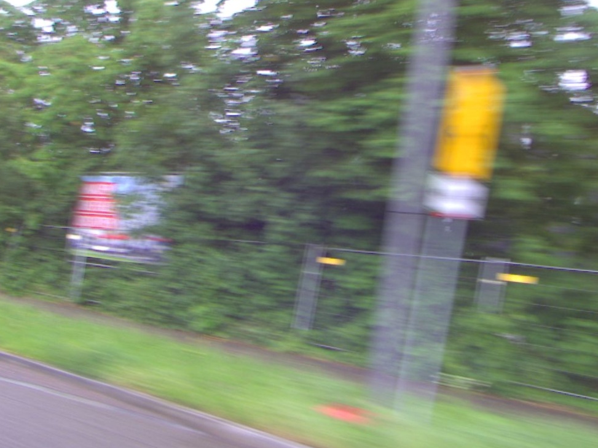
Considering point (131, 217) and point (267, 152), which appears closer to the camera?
point (267, 152)

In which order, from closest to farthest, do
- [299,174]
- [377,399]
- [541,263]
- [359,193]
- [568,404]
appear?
[377,399] → [568,404] → [541,263] → [359,193] → [299,174]

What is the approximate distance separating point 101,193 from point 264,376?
1086cm

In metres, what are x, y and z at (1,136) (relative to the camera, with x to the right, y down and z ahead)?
(-8.89, -2.48, 18.55)

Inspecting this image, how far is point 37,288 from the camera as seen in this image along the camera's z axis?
16400 mm

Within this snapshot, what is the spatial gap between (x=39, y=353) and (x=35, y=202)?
43.6 feet

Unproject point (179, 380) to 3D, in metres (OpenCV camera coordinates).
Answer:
(-1.37, 1.73, 6.84)

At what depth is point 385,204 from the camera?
1145 centimetres

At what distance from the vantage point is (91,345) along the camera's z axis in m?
7.84

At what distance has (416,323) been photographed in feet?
33.7

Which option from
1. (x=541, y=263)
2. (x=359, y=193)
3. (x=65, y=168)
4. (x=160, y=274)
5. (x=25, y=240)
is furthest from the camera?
(x=65, y=168)

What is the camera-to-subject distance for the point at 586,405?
8306 millimetres

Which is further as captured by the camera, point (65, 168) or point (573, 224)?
point (65, 168)

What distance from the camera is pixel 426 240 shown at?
1138 centimetres

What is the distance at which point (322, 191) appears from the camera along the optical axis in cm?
1294

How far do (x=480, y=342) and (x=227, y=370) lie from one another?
421cm

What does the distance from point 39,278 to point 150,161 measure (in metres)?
4.95

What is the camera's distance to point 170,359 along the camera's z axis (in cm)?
735

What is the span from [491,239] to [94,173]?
10814mm

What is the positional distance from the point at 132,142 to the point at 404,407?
12.3 meters

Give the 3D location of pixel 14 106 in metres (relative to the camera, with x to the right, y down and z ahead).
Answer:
(-8.77, -3.44, 19.20)

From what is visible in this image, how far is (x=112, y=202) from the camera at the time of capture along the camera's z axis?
54.2ft

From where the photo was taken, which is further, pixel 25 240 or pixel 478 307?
pixel 25 240
